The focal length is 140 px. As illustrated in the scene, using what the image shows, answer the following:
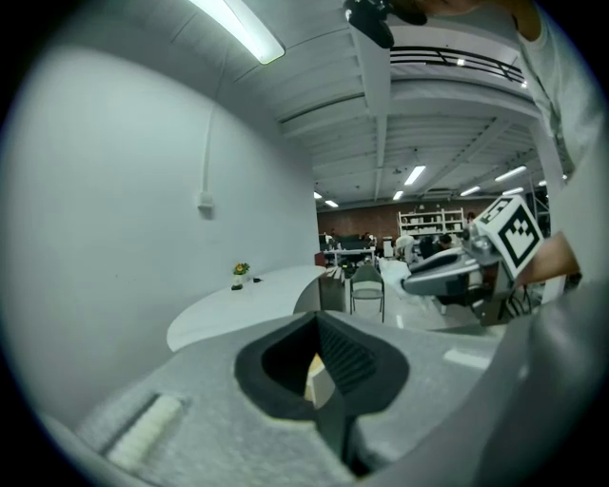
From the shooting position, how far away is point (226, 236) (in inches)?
35.69

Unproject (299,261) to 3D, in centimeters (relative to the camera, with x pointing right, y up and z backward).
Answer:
(-9.5, -24.2, -176.5)

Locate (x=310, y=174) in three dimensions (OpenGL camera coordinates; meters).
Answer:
(0.062, 1.117, -2.250)

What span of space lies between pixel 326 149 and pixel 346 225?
2.661 meters

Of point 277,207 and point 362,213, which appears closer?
point 277,207

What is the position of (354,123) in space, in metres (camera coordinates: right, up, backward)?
(0.647, 1.618, -1.571)

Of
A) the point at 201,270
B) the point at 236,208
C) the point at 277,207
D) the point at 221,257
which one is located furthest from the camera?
the point at 277,207

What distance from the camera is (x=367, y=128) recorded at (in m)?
1.659

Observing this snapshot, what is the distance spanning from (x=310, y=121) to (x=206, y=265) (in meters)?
1.757

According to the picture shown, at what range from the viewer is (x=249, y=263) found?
1.070 m

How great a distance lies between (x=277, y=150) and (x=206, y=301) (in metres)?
1.589

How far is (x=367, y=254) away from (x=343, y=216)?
1451 mm

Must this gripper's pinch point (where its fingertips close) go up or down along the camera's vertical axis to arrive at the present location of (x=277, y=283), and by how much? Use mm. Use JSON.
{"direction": "down", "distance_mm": 226}

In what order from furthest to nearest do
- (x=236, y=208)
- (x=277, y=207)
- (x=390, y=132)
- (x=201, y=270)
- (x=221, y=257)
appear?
(x=390, y=132), (x=277, y=207), (x=236, y=208), (x=221, y=257), (x=201, y=270)

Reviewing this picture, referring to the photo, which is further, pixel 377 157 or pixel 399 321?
pixel 377 157

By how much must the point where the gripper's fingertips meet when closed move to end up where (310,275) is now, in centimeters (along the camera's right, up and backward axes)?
(2.0, -19.9, -94.1)

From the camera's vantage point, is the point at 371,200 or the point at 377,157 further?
the point at 371,200

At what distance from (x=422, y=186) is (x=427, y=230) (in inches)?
56.88

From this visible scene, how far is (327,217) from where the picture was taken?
4.598m

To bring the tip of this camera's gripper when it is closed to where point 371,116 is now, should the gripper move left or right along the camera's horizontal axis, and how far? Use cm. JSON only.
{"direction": "right", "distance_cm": 82.6}

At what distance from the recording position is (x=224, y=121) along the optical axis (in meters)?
0.819

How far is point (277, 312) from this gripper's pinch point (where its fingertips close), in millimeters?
512

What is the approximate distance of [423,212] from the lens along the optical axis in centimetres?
388.3

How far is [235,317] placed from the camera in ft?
1.659

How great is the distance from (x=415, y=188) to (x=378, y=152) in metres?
2.982

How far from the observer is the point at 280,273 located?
3.833 ft

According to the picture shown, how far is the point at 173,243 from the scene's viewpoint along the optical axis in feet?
1.944
